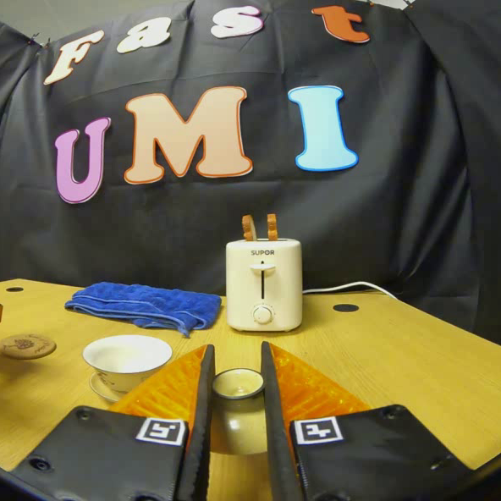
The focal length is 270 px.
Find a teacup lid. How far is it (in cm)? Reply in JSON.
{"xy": [238, 386], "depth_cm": 11.3}
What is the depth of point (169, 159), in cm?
81.6
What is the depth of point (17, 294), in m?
0.571
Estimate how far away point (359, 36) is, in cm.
74.9
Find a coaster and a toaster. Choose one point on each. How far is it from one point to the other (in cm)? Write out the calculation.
Coaster: pixel (26, 345), depth: about 28.6 cm
Toaster: pixel (262, 283), depth: about 45.9 cm
Difference across the image: about 38.4 cm
Depth difference = 45.9 - 28.6 = 17.3 cm
Distance = sqrt(difference across the image^2 + depth difference^2) = sqrt(38.4^2 + 17.3^2) = 42.1 cm
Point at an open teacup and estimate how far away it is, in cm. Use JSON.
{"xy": [127, 360], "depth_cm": 25.1}
